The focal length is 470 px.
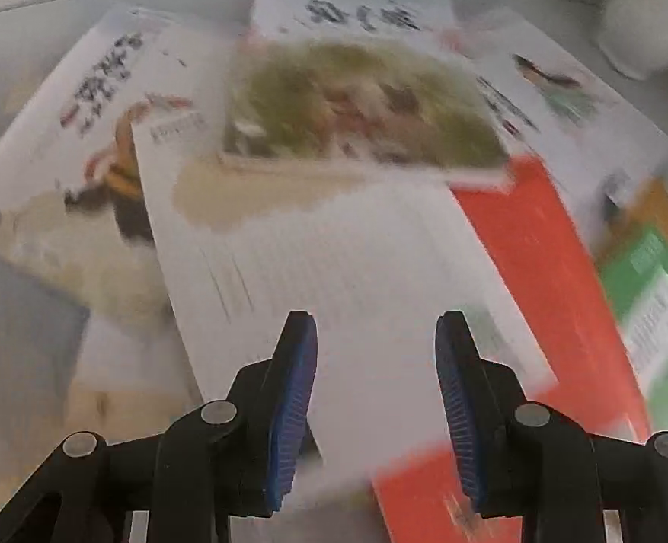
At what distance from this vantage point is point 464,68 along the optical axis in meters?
0.309

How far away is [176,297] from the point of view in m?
0.222

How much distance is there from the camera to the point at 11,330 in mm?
212

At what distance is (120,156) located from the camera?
25.1 centimetres

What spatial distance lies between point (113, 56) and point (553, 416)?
336 millimetres

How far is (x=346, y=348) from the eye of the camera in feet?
0.734

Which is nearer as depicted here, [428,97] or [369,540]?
[369,540]

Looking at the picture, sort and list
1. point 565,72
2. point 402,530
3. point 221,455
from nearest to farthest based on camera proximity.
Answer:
point 221,455 → point 402,530 → point 565,72

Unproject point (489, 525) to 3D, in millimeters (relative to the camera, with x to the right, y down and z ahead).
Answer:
(74, 131, 202)

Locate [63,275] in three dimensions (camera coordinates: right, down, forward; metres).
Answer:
(-0.145, 0.007, 0.223)

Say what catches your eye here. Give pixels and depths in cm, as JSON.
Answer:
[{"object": "green book", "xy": [666, 328], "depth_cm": 26.0}, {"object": "red book", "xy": [536, 276], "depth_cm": 25.2}, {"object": "white book", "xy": [330, 276], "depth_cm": 23.5}, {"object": "green illustrated cover", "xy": [354, 109], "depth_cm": 27.2}]

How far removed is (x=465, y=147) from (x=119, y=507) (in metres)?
0.259

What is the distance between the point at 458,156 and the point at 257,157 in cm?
11.7

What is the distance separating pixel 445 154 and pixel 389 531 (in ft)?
0.683

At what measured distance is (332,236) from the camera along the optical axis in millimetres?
242

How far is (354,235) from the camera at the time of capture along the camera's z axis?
244 mm

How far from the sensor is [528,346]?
9.17 inches

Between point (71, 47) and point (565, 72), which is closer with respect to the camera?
point (71, 47)
